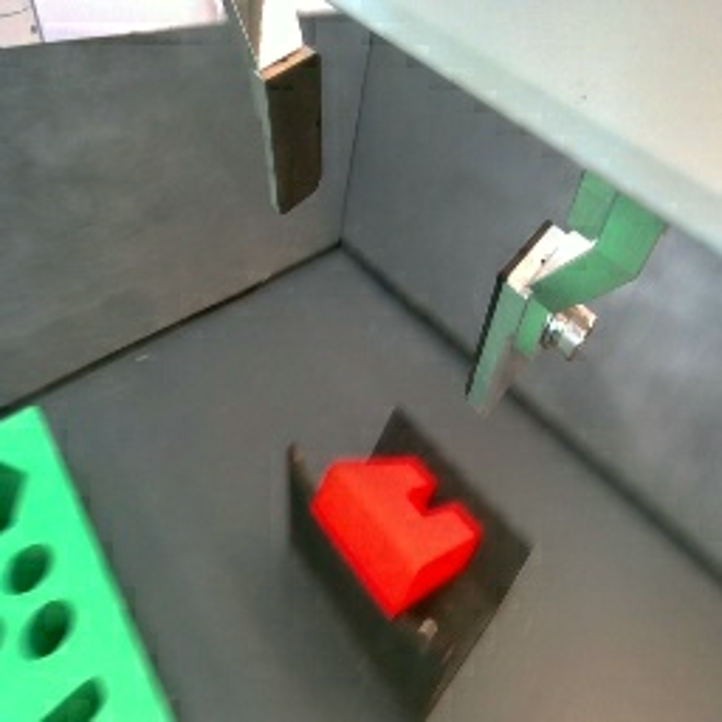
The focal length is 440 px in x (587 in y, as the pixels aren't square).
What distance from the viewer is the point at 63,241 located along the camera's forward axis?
373mm

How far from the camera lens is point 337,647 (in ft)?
0.89

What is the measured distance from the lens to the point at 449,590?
289mm

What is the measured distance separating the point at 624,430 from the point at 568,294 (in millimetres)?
317

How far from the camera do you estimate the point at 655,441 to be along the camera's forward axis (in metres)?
0.35

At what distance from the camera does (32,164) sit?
36.4cm

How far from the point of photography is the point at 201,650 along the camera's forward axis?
262 millimetres

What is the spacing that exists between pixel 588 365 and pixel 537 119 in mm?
354

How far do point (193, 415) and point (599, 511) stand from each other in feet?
1.09

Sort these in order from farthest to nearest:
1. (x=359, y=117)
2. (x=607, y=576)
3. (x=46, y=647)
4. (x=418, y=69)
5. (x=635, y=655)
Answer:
(x=359, y=117)
(x=418, y=69)
(x=607, y=576)
(x=635, y=655)
(x=46, y=647)

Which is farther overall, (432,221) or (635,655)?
(432,221)

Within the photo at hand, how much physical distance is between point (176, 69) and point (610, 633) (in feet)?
1.68

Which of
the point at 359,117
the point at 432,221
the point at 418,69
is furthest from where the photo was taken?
the point at 359,117

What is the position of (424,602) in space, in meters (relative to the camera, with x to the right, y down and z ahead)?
(0.046, 0.115, 0.283)

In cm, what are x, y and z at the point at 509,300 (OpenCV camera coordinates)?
(3.7, -1.1, 10.5)

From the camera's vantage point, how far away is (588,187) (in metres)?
0.09

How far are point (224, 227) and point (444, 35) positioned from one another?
407mm

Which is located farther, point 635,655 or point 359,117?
point 359,117

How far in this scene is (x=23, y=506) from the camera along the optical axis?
0.25 meters

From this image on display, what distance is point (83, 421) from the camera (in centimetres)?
35.3

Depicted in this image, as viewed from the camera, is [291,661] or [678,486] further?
[678,486]

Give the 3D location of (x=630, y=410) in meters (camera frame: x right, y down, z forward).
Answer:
(0.227, 0.028, 0.358)

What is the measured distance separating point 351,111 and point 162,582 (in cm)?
44.7
